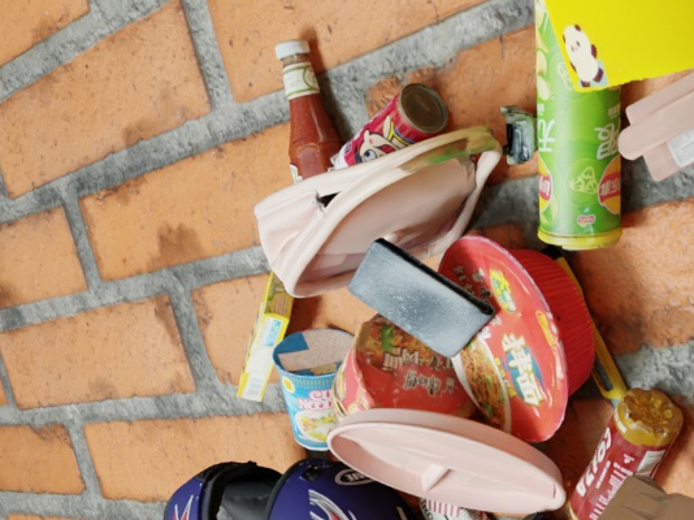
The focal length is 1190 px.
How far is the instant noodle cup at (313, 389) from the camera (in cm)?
131.6
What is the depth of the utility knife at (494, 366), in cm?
115.8
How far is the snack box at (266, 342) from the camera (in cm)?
136.5
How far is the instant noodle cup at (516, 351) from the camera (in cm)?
106.5
